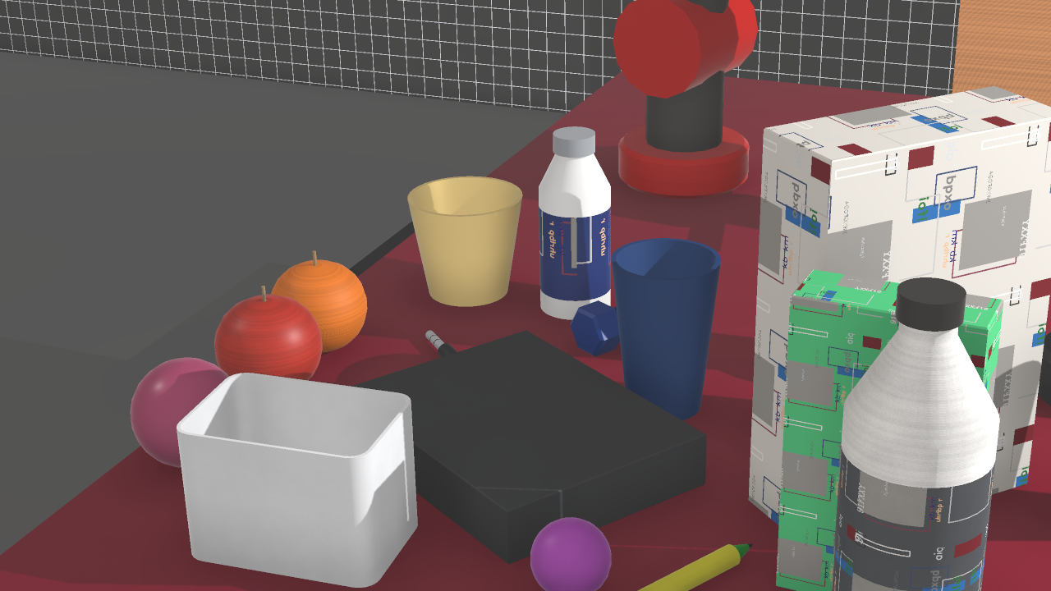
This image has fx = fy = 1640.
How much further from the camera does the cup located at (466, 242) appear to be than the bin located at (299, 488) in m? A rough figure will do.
around 0.32 metres
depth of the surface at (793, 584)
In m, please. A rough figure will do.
around 0.87 metres
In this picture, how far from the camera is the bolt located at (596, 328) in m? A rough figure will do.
around 1.12 metres
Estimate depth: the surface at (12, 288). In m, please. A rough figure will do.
around 3.45 metres
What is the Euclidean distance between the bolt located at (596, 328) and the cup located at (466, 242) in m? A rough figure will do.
around 0.13 metres
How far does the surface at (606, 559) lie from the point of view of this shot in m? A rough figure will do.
around 0.85 metres
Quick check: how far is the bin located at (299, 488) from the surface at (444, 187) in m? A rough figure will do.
around 0.42 metres
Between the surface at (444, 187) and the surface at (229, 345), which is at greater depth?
the surface at (444, 187)
